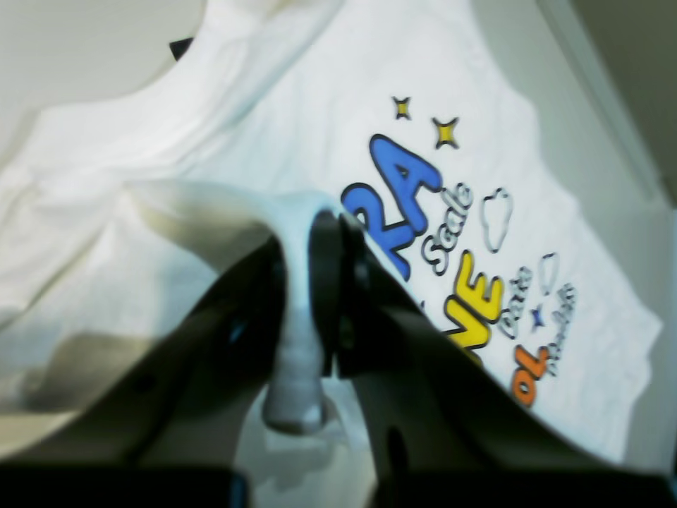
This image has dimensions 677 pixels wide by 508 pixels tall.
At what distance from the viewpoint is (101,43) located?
0.14m

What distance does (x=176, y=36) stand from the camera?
0.15m

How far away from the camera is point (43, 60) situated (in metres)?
0.13

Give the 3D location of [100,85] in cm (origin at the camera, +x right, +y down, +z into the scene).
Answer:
(-8.8, -6.3, 13.8)

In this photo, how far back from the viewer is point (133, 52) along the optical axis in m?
0.14

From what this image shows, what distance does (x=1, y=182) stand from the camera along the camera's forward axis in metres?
0.12

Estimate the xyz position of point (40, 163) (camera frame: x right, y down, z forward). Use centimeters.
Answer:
(-10.1, -3.1, 12.5)

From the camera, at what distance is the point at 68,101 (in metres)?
0.13

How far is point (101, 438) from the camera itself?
0.05 meters

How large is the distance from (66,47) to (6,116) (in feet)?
0.11

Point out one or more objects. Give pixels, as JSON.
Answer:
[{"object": "small black tag", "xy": [182, 47]}]

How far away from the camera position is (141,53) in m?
0.14
